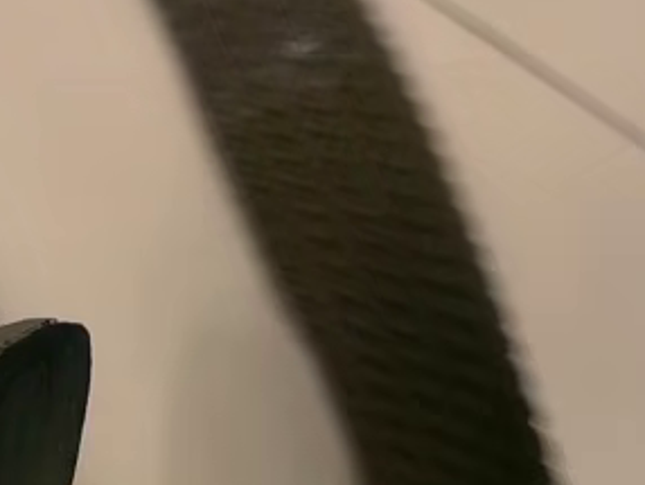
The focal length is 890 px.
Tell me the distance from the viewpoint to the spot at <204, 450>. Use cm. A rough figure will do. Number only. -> 12
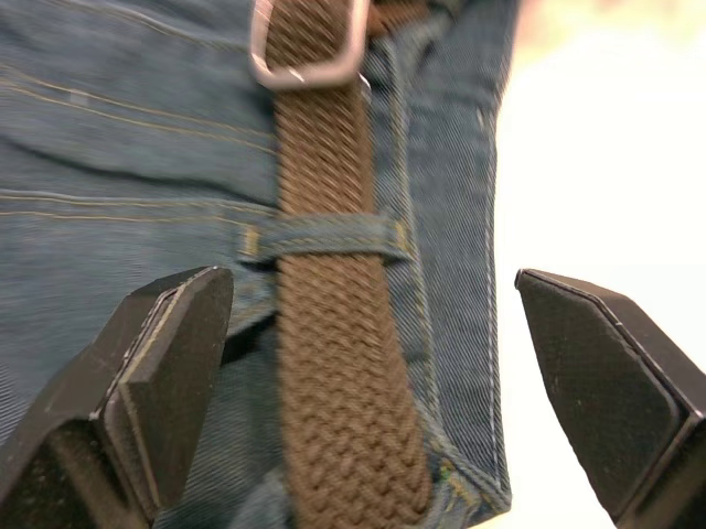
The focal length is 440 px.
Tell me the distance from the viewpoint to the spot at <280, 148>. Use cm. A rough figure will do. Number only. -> 15
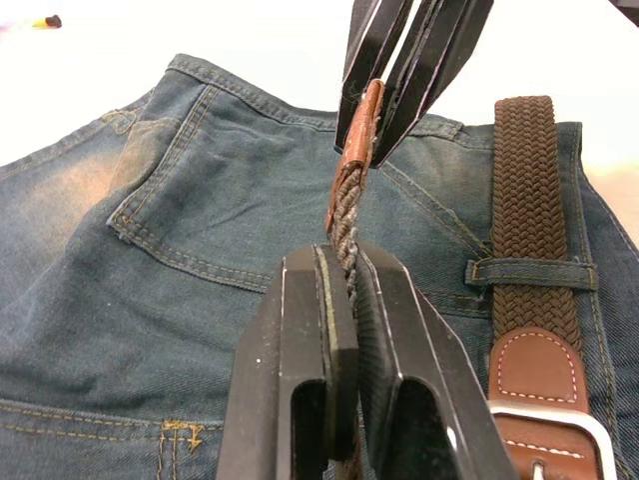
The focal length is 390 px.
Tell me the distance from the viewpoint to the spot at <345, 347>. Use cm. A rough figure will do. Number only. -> 6
